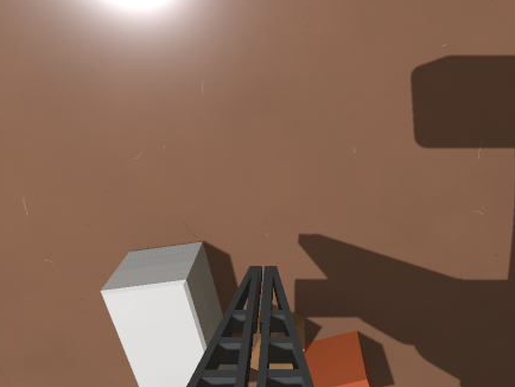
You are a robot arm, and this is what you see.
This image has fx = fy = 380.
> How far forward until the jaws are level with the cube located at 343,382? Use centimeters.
1.0
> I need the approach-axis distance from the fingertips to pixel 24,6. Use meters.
0.048
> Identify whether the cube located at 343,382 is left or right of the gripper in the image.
right
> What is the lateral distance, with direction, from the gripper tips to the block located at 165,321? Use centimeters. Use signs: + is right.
-4.5
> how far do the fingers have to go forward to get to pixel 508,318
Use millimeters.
39
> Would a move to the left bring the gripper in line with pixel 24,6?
Yes
